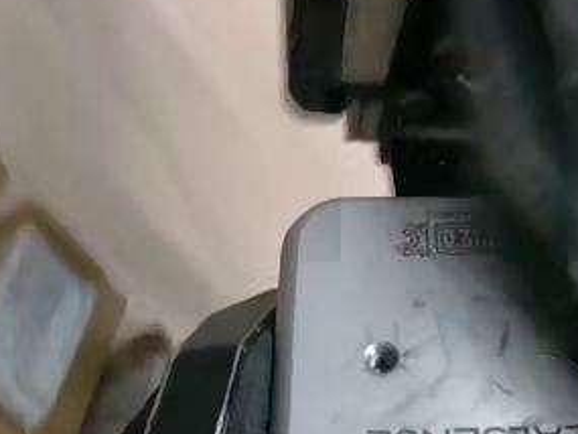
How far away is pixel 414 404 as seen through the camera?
7.6 centimetres

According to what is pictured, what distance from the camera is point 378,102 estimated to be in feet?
0.403

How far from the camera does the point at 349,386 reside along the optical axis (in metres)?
0.078

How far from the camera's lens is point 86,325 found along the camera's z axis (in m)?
0.145

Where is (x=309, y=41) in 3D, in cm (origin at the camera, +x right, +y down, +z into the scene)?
(0.3, -2.5, 11.9)

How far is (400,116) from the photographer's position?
0.123m

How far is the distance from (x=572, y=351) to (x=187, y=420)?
0.037 meters

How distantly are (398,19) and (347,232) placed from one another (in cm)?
3.5

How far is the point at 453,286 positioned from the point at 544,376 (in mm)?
14

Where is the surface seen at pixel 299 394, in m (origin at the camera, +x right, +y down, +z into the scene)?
(0.001, 0.017, 0.078)

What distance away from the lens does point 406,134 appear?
0.125 meters

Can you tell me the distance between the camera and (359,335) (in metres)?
0.081

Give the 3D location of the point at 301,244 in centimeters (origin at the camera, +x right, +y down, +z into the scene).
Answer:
(0.2, 0.3, 9.2)

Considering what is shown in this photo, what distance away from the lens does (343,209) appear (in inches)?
3.74

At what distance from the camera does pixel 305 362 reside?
80mm
